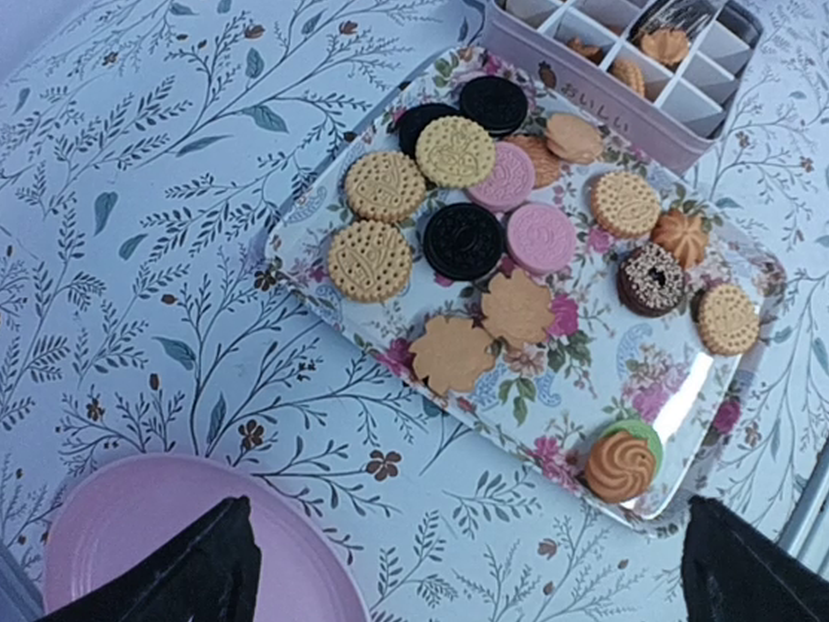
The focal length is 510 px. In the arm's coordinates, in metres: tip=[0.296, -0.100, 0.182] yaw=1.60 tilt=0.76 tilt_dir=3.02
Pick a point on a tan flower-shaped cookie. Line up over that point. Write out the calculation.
Tan flower-shaped cookie: at (453, 356)
Going straight down, the gripper lands at: (424, 469)
Gap right in the picture ≈ 0.014 m
Gap up in the picture ≈ 0.061 m
Picture right, in the arm's axes = (cos(yaw), sin(yaw)) = (cos(1.60), sin(1.60)) = (-0.029, 1.000)
Picture up, in the arm's axes = (-sin(yaw), cos(yaw)) = (-1.000, -0.029)
Move = gap right × picture right + gap up × picture up = 0.014 × (-0.029, 1.000) + 0.061 × (-1.000, -0.029) = (-0.061, 0.012) m
Target = tip + move = (0.296, -0.100) + (-0.061, 0.012) = (0.235, -0.088) m
Length of the move = √((-0.061)² + 0.012²) = 0.062 m
Lined up before the move (within 0.02 m)? 0.062 ≥ 0.02, so no
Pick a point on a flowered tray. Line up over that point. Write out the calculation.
Flowered tray: at (609, 363)
Going straight down, the gripper lands at: (424, 469)
Gap right in the picture ≈ 0.108 m
Gap up in the picture ≈ 0.059 m
Picture right, in the arm's axes = (cos(yaw), sin(yaw)) = (cos(1.60), sin(1.60)) = (-0.029, 1.000)
Picture up, in the arm's axes = (-sin(yaw), cos(yaw)) = (-1.000, -0.029)
Move = gap right × picture right + gap up × picture up = 0.108 × (-0.029, 1.000) + 0.059 × (-1.000, -0.029) = (-0.062, 0.106) m
Target = tip + move = (0.296, -0.100) + (-0.062, 0.106) = (0.234, 0.006) m
Length of the move = √((-0.062)² + 0.106²) = 0.123 m
Lined up before the move (within 0.02 m)? 0.123 ≥ 0.02, so no
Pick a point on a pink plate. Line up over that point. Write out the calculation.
Pink plate: at (130, 506)
Going straight down, the gripper lands at: (424, 469)
Gap right in the picture ≈ -0.167 m
Gap up in the picture ≈ -0.035 m
Picture right, in the arm's axes = (cos(yaw), sin(yaw)) = (cos(1.60), sin(1.60)) = (-0.029, 1.000)
Picture up, in the arm's axes = (-sin(yaw), cos(yaw)) = (-1.000, -0.029)
Move = gap right × picture right + gap up × picture up = -0.167 × (-0.029, 1.000) + (-0.035) × (-1.000, -0.029) = (0.040, -0.166) m
Target = tip + move = (0.296, -0.100) + (0.040, -0.166) = (0.336, -0.266) m
Length of the move = √(0.040² + (-0.166)²) = 0.171 m
Lined up before the move (within 0.02 m)? 0.171 ≥ 0.02, so no
